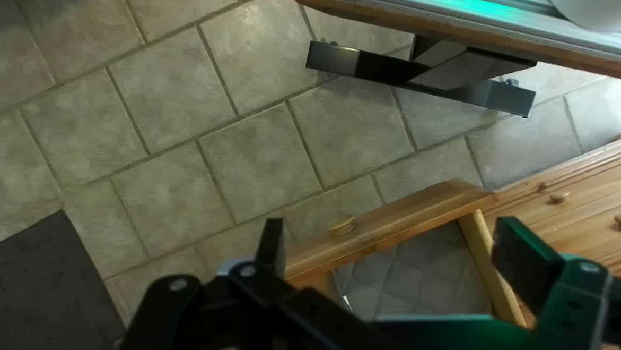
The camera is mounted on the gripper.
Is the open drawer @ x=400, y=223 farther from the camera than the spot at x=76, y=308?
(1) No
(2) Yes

1

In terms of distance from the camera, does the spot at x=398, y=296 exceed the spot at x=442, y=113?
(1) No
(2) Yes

1

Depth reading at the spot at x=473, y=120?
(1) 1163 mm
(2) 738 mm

1

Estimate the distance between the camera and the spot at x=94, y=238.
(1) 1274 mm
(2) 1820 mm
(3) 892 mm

1

